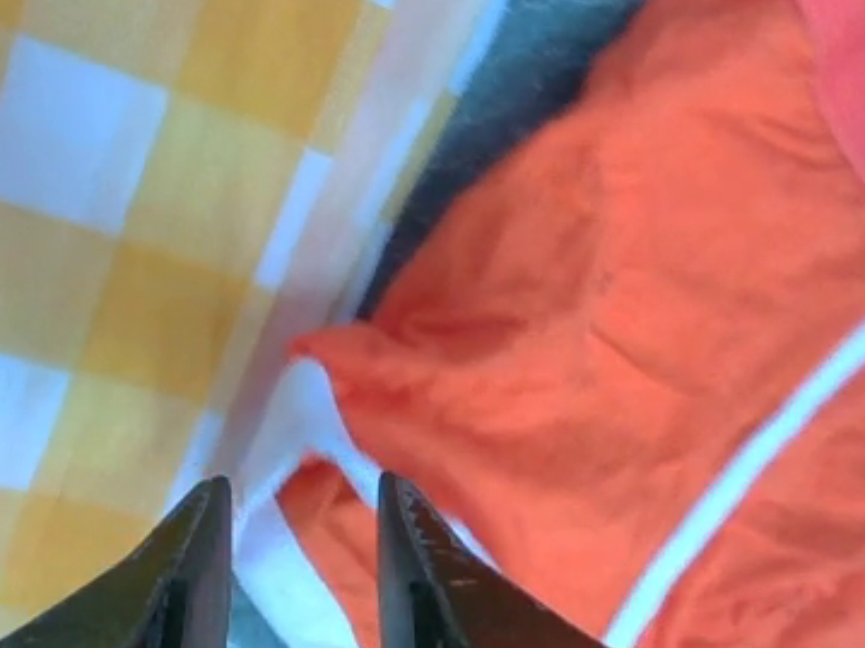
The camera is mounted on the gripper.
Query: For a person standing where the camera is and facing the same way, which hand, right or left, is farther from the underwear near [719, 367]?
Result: left
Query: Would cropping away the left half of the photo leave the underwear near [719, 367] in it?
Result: yes
